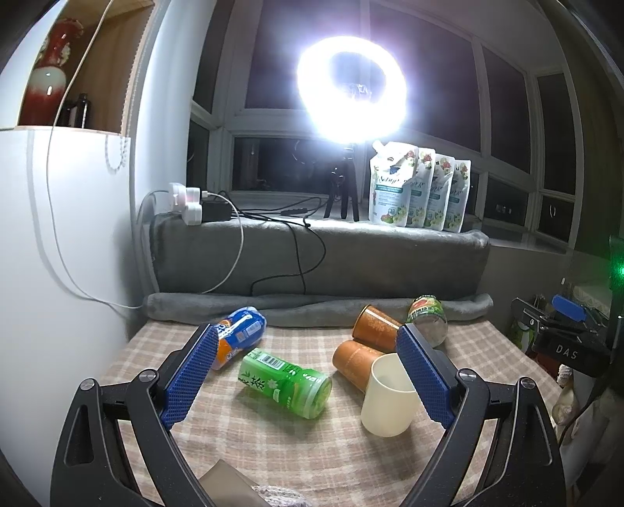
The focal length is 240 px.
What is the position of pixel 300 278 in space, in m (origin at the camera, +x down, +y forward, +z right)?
(0.039, 0.484, -0.015)

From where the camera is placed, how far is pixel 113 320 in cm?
35.2

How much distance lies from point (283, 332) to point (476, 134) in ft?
5.379

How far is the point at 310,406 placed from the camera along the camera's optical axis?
0.241 metres

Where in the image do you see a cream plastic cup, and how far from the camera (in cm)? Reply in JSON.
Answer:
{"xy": [387, 397], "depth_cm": 21.6}

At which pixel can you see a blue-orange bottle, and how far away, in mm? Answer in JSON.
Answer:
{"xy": [236, 335], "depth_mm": 347}

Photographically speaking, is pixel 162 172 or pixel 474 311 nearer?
pixel 474 311

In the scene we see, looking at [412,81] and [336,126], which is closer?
[336,126]

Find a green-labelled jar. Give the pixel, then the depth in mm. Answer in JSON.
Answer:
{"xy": [429, 318], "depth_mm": 385}

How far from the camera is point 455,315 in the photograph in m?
0.479

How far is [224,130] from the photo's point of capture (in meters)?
1.003

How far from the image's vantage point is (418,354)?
0.086 m

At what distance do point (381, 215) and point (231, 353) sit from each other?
18.62 inches

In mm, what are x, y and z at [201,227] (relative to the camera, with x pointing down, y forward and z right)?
(-62, 439, -211)

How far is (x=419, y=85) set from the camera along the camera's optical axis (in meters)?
1.011

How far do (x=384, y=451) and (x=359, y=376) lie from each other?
115 millimetres

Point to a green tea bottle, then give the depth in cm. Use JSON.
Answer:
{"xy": [286, 383], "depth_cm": 26.2}

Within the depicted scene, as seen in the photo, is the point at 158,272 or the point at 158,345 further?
the point at 158,272

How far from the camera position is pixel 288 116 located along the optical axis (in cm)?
102.5

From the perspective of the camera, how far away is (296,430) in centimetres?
24.4

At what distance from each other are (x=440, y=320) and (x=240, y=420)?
1.186 ft
